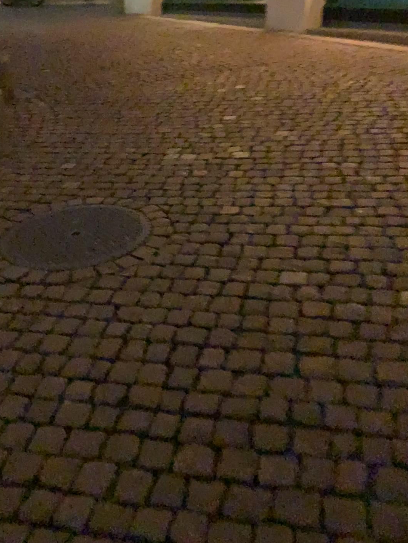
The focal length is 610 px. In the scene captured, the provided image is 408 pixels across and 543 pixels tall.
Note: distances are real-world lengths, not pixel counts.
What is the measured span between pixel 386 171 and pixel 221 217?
1.03 meters

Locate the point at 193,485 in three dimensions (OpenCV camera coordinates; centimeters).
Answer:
(-3, 54, 154)

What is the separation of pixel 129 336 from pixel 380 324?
865 millimetres

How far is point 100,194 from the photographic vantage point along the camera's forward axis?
10.9ft

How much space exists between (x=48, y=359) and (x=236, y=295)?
2.42 feet

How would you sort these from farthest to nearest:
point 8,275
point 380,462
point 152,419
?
point 8,275
point 152,419
point 380,462

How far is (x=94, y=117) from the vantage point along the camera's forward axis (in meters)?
4.69

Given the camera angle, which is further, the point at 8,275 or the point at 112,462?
the point at 8,275

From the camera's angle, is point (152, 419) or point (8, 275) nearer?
point (152, 419)

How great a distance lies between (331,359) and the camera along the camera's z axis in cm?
196

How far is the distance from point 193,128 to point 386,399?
2.91 metres

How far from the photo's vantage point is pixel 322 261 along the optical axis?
8.23 feet

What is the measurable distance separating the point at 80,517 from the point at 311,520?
55cm

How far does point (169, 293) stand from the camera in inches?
93.8

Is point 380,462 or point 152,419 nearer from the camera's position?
point 380,462

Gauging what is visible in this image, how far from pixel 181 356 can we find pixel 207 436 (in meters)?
0.39

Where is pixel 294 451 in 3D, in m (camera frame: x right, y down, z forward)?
(0.24, 0.48, 1.63)

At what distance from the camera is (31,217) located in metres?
3.08

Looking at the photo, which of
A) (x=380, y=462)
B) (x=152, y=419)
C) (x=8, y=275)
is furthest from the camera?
(x=8, y=275)

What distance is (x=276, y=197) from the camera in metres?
3.13

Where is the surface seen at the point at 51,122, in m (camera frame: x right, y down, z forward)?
(-1.17, -1.15, 4.63)

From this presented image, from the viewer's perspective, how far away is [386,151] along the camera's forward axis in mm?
3647

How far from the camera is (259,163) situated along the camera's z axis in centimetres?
359
